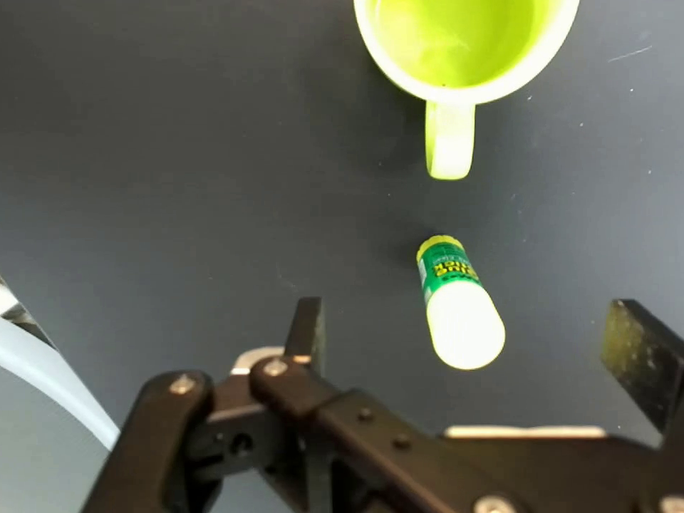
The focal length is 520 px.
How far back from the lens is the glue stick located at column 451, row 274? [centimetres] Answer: Approx. 25.0 centimetres
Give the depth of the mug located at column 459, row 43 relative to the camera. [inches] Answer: Approx. 11.1 inches
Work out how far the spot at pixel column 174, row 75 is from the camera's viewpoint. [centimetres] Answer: Approx. 30.4 centimetres
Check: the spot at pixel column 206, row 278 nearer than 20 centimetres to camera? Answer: No
